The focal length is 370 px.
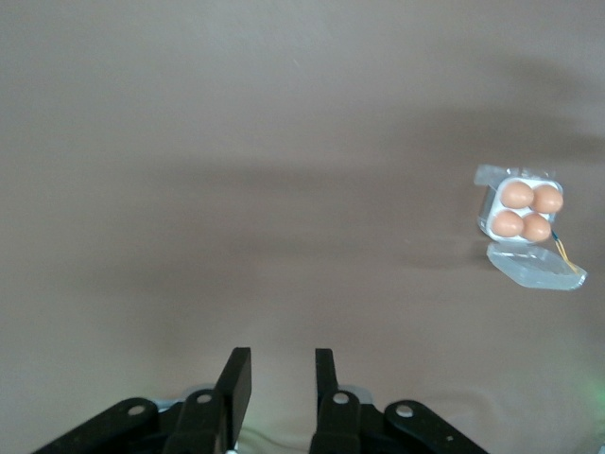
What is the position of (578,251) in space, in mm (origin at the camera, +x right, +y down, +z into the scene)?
(467, 34, 622)

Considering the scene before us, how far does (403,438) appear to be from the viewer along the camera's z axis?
3.96 inches

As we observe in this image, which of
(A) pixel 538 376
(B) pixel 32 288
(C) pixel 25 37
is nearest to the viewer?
(C) pixel 25 37

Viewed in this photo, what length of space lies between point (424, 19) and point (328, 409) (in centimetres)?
50.5

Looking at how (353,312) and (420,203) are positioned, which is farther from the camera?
(353,312)

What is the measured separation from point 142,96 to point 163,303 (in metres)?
0.31

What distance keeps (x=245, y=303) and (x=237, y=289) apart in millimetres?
27

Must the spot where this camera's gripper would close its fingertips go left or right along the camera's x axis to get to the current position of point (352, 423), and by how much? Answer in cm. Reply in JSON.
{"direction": "right", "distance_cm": 2.4}

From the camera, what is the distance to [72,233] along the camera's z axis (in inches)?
20.54

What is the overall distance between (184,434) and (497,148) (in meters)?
0.57

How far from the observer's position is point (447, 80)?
499 millimetres

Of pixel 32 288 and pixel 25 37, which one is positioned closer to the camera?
pixel 25 37

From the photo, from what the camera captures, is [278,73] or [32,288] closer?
[278,73]

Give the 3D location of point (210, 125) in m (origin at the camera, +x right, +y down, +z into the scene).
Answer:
(-0.127, -0.141, 0.488)

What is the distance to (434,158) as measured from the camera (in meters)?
0.54

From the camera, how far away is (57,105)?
0.46 meters

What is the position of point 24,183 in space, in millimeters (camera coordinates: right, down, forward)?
(-380, -65, 490)

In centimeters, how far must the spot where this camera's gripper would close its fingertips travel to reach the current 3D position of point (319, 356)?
2.3

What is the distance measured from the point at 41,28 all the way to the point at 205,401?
51.3 cm

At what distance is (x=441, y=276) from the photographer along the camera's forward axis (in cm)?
61.3

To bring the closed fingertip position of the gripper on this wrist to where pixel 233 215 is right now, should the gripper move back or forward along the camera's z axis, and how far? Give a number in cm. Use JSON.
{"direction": "forward", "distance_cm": 37.3}

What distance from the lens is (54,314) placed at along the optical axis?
566 mm

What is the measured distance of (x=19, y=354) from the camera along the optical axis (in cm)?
58.5

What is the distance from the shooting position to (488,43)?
1.597ft

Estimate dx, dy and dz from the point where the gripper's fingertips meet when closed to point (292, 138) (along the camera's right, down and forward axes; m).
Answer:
(-0.007, -0.190, 0.341)

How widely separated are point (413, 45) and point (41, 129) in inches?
19.54

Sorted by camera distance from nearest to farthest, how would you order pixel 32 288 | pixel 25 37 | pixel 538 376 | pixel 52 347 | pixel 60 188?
pixel 25 37
pixel 60 188
pixel 32 288
pixel 52 347
pixel 538 376
